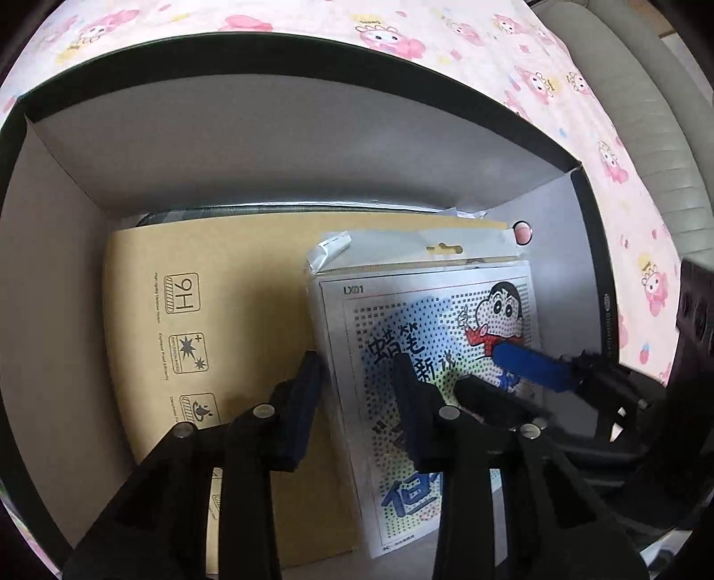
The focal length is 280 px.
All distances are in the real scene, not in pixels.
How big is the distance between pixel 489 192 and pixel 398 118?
0.418 feet

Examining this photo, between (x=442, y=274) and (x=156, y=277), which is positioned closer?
(x=156, y=277)

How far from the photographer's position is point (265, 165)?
12.3 cm

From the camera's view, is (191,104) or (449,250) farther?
(449,250)

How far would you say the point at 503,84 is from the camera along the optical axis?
0.942 feet

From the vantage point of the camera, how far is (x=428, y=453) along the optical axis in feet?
0.22

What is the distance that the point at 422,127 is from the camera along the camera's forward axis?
0.11 metres

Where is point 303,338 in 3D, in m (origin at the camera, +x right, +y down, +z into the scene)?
(-0.028, 0.025, 0.146)

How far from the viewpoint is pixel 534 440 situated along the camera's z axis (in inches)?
2.53

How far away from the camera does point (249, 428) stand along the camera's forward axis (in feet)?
0.24

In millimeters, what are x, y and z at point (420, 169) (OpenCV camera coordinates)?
(41, -76, 155)

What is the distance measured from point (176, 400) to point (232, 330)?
52 mm

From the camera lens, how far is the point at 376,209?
0.640 feet

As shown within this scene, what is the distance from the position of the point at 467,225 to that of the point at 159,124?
20.4cm

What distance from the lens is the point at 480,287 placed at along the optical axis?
169mm

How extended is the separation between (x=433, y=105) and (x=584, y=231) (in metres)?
0.15

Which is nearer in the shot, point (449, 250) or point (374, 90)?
point (374, 90)
